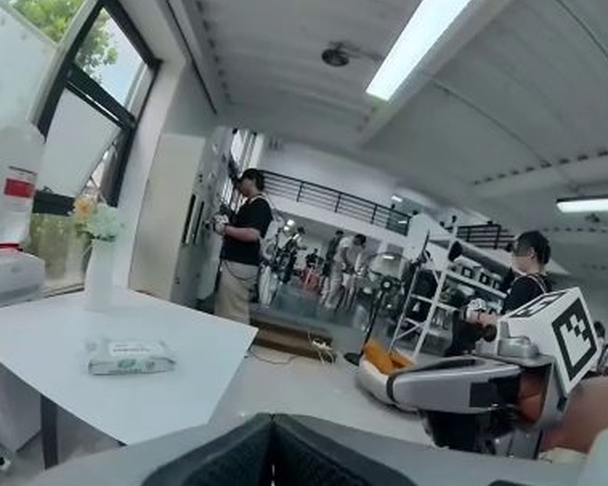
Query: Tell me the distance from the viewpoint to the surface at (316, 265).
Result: 15.1 feet
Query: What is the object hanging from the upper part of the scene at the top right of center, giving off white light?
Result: A long ceiling light
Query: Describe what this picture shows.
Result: A tilted view of a large indoor workspace with a white table by a window, several people standing around, shelving, a fan, and a robotic device with a black-and-white marker on the right.
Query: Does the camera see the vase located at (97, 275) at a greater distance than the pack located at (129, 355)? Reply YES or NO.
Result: YES
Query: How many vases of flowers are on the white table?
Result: There is one vase of flowers on the table.
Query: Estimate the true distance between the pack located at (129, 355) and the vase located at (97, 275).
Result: 1.3 feet
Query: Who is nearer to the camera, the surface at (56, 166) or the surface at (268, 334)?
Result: the surface at (56, 166)
